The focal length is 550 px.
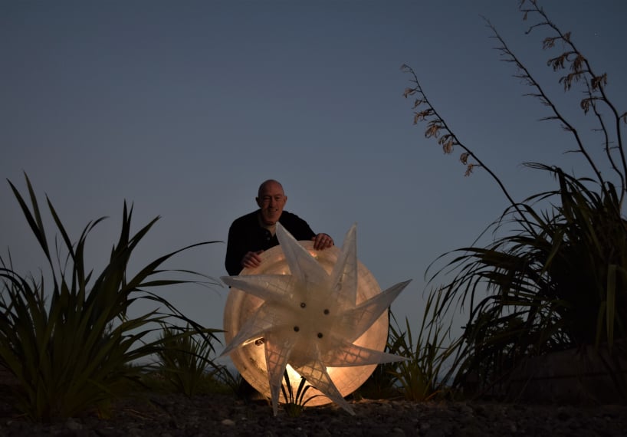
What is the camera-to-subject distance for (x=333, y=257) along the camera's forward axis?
3.65m

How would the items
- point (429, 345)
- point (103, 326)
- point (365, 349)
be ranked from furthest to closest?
point (429, 345), point (365, 349), point (103, 326)

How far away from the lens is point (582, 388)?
319 cm

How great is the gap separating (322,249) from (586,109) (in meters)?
2.30

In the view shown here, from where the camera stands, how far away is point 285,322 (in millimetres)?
3367

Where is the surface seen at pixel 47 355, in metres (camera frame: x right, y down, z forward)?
(-1.20, 0.62, 2.47)

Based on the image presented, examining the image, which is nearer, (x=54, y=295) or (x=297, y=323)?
(x=54, y=295)

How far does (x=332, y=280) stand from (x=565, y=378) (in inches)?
63.2

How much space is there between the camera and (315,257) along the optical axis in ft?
12.0

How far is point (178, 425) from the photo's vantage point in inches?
106

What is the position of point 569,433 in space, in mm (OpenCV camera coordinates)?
(1103, 928, 2365)

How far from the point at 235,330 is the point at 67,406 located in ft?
3.85

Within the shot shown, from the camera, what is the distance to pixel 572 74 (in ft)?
13.6

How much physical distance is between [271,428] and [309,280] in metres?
0.97

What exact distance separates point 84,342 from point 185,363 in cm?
229

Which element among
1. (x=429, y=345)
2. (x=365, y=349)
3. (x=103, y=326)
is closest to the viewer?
(x=103, y=326)

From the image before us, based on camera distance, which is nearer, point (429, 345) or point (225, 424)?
point (225, 424)

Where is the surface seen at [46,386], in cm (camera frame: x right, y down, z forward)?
(-122, 77, 251)

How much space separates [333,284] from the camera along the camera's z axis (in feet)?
11.0

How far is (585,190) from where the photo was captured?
3.79m

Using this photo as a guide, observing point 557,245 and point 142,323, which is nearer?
point 142,323

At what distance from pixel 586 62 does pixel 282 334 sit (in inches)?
120

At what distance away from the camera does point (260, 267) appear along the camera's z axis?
358 cm
